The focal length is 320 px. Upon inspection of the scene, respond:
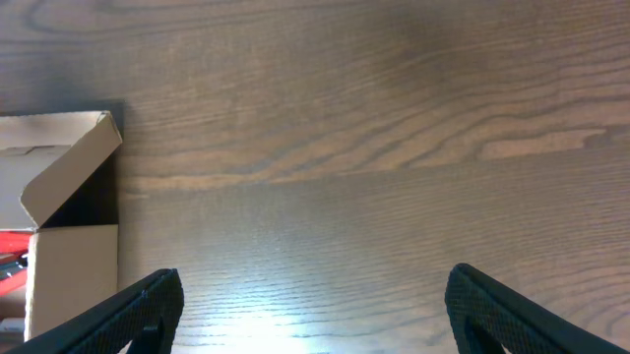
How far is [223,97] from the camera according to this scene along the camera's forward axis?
365 mm

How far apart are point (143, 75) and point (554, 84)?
1.492 ft

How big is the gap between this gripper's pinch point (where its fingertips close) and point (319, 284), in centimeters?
25.2

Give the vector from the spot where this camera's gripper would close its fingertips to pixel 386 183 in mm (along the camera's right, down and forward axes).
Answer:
(78, -27, 240)

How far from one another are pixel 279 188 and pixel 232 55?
0.16 m

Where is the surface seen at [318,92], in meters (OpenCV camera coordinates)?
(0.007, -0.091, 0.352)

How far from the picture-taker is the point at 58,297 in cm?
27.8

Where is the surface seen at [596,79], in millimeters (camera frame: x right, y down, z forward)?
(286, -97, 319)

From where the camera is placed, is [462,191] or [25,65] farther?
[25,65]

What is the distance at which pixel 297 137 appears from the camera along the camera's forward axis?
0.35 m

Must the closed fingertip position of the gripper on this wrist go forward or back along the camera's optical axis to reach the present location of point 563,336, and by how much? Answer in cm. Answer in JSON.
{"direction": "back", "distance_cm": 3.9}

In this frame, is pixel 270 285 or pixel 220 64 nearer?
pixel 270 285

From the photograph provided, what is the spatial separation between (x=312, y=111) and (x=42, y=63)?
35.0 centimetres

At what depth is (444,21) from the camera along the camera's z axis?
0.34 meters

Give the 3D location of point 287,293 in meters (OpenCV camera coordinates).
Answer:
(-0.026, 0.125, 0.337)

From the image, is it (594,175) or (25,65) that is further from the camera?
(25,65)

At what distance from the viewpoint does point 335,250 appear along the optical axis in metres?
0.34

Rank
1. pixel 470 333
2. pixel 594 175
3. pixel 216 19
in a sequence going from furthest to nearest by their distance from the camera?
pixel 216 19, pixel 594 175, pixel 470 333

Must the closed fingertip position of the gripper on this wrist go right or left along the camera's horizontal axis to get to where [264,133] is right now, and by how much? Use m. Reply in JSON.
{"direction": "left", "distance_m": 0.053}

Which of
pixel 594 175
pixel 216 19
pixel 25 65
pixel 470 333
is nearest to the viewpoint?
pixel 470 333

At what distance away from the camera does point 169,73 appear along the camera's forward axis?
376 millimetres

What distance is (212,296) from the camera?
347 mm

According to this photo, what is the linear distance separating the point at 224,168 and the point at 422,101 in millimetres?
227

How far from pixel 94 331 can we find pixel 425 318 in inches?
12.68

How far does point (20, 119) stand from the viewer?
38.2 cm

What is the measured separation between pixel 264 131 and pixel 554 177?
0.30 meters

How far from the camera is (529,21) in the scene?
33.2cm
